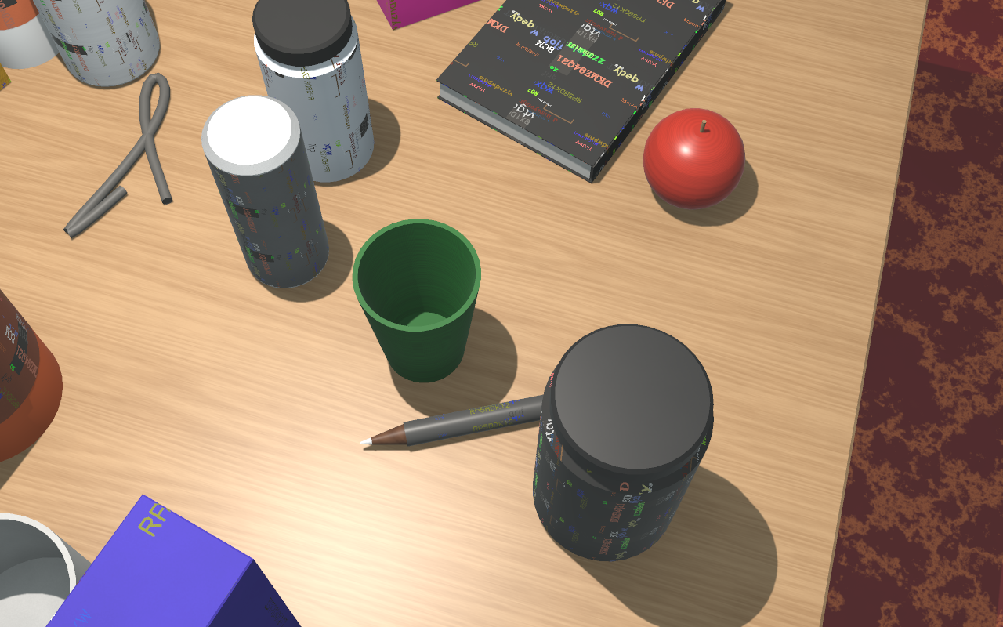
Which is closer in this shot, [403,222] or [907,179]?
[403,222]

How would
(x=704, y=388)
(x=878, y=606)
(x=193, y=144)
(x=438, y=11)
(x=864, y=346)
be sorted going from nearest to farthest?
1. (x=704, y=388)
2. (x=864, y=346)
3. (x=193, y=144)
4. (x=438, y=11)
5. (x=878, y=606)

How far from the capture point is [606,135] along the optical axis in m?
0.75

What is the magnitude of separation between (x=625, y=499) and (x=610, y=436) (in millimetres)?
36

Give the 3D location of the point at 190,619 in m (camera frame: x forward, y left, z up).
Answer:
(0.478, 0.131, -0.129)

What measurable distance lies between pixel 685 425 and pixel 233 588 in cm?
21.3

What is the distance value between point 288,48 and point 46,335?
0.780 ft

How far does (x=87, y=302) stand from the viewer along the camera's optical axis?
70.8 centimetres

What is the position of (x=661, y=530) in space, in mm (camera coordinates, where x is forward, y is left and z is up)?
(616, -87, -119)

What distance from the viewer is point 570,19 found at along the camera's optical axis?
79.1cm

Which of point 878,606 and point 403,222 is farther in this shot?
point 878,606

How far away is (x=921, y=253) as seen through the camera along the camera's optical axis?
154.2cm

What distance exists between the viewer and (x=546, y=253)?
728 millimetres

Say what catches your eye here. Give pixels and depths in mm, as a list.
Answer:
- marker (461, 422): 659 mm
- can (267, 189): 612 mm

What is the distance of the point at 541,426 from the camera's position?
551 mm

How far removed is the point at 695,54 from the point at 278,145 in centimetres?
34.0

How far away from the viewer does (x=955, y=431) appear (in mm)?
1424

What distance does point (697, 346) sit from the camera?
0.70 m
